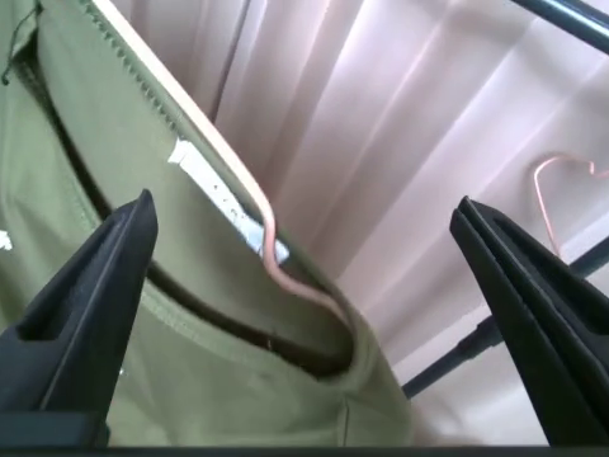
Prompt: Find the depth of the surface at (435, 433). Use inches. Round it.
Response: 41 in or so.

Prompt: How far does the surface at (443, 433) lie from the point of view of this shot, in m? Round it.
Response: The depth is 1.03 m.

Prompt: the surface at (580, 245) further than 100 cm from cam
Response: Nope.

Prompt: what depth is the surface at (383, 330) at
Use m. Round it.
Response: I'd estimate 0.92 m.

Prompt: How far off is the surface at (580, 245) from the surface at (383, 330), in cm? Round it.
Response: 43 cm or so.

